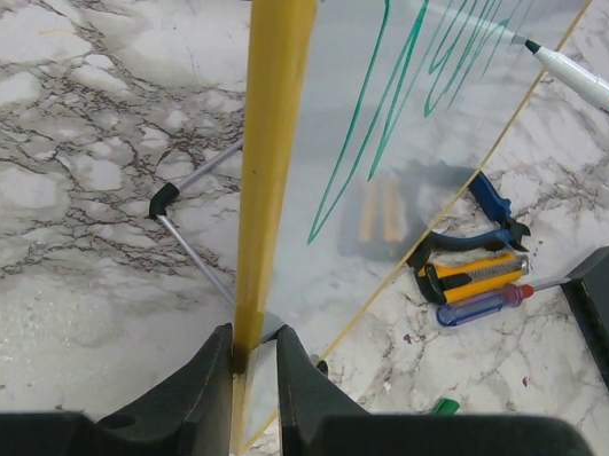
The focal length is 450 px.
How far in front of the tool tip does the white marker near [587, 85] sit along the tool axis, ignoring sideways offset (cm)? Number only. 10.7
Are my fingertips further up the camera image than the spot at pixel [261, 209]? no
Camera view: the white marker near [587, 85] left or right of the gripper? right
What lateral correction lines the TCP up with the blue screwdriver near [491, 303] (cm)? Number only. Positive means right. +20.2
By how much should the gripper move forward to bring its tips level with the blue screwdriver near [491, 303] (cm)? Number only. 16.4
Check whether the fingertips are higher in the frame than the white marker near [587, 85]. no
